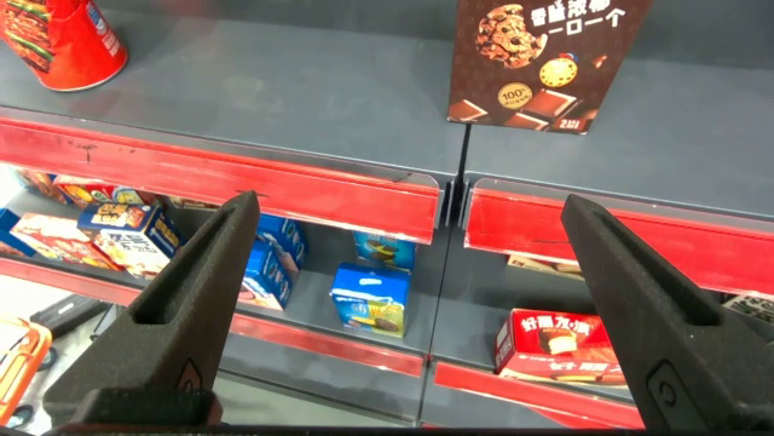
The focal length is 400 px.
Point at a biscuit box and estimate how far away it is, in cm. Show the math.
Position in the image: (541, 49)
Edges: (453, 57), (618, 67)
Size in pixels = sqrt((618 - 453)^2 + (67 - 57)^2) = 165 px
Physical size: about 8.9 cm
Distance = focal length * physical size / size in pixels = 400 * 8.9 / 165 = 21.6 cm
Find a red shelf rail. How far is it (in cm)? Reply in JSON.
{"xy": [316, 194], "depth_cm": 26.8}
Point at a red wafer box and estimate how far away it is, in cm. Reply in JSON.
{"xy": [57, 34], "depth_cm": 28.1}
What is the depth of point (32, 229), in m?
0.63
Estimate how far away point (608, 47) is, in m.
0.20
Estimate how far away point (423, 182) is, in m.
0.25
